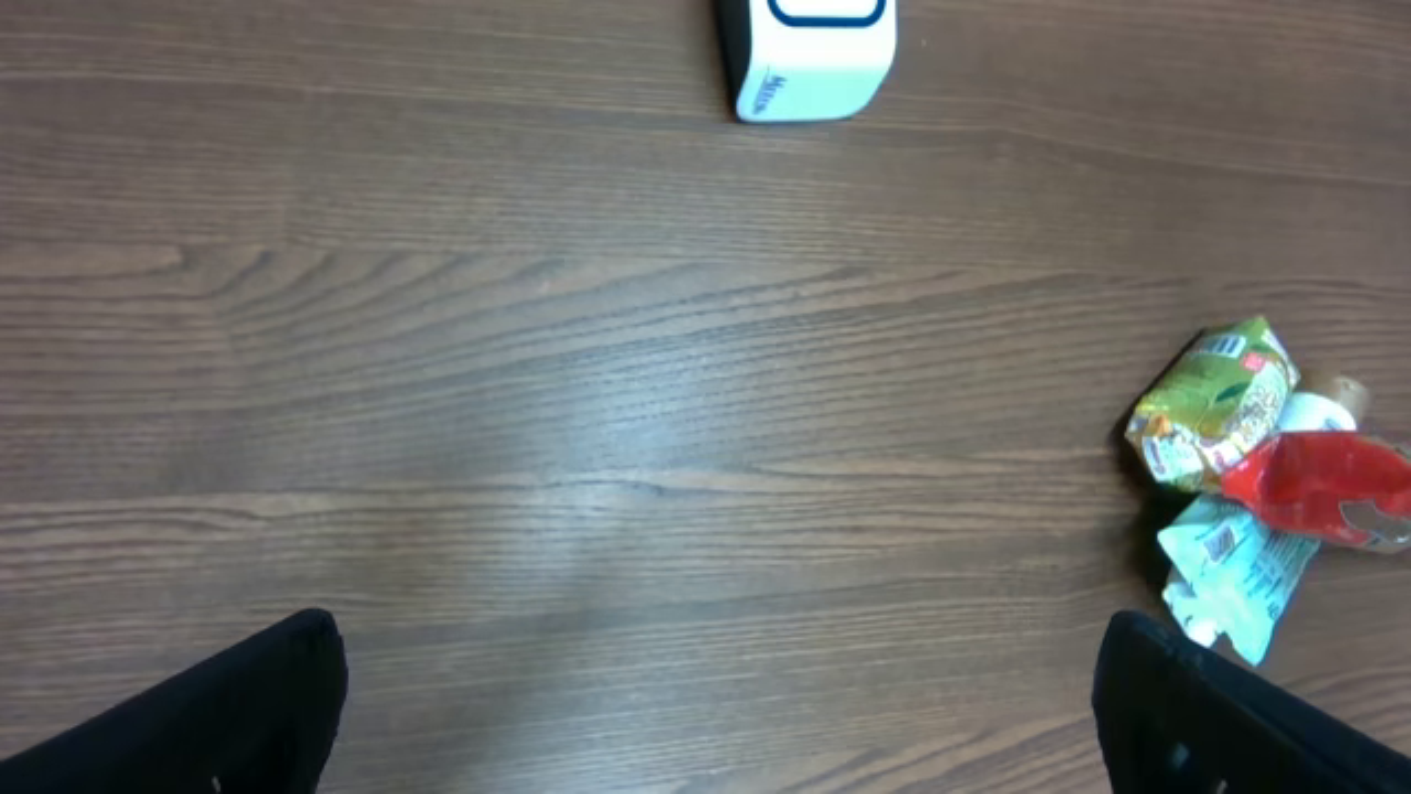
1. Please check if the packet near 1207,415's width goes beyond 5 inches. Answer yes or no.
No.
